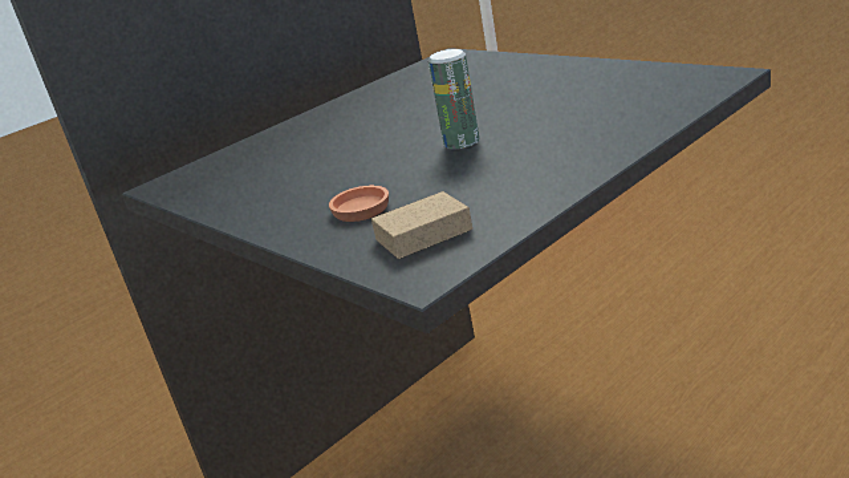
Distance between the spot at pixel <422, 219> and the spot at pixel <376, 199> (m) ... 0.153
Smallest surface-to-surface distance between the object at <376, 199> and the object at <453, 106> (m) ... 0.152
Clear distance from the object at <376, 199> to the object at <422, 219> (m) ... 0.058
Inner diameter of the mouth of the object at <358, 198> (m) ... 0.067
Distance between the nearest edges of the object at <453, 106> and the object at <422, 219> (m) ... 0.196
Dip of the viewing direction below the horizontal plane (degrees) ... 26
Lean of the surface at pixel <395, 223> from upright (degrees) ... 90
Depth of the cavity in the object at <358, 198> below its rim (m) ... 0.012
